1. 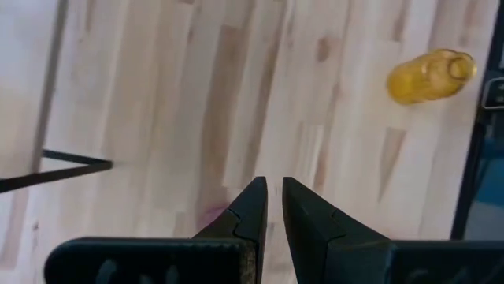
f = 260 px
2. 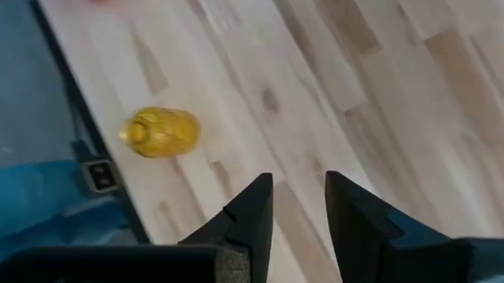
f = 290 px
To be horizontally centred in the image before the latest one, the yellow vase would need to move left.
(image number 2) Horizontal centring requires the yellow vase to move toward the right.
